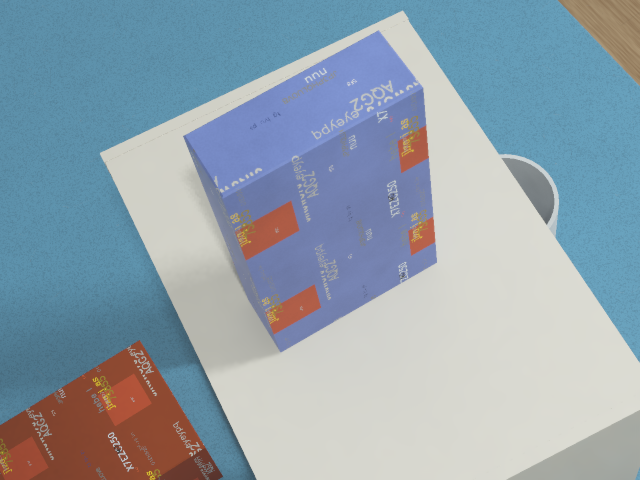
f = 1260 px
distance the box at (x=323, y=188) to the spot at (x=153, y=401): 38.7cm
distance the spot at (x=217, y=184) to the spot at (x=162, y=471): 39.9cm
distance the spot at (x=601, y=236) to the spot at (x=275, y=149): 52.1cm
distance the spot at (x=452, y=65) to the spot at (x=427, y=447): 51.8cm
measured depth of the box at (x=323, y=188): 52.6cm
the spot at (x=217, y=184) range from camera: 49.4cm
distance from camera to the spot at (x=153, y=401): 87.0cm
